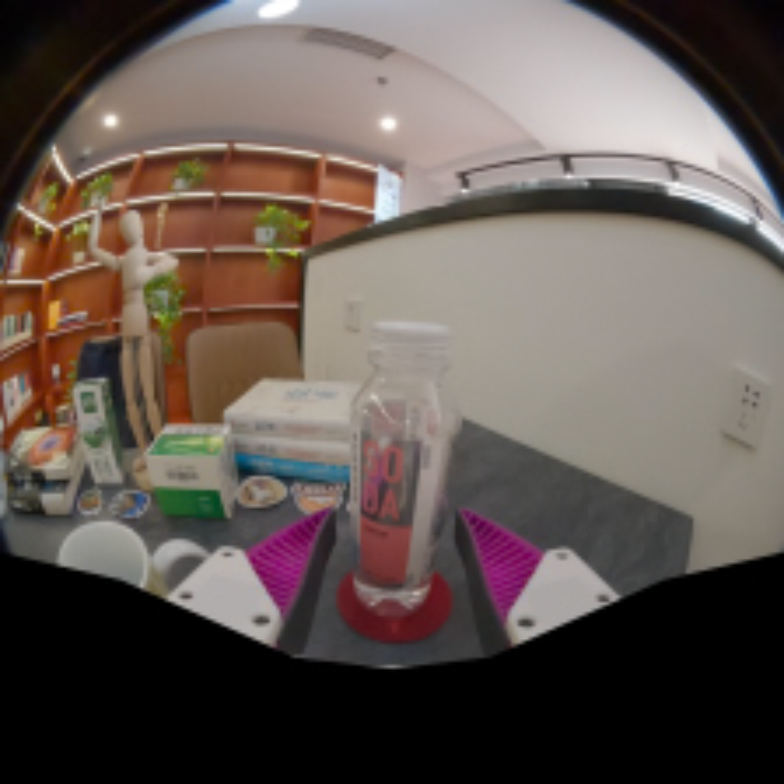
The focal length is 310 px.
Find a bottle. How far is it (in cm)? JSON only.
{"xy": [404, 421], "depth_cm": 12.5}
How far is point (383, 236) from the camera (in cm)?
73.8
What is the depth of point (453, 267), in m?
0.571
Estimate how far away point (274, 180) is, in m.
1.932
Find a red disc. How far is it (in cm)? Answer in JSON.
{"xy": [435, 607], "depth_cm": 18.5}
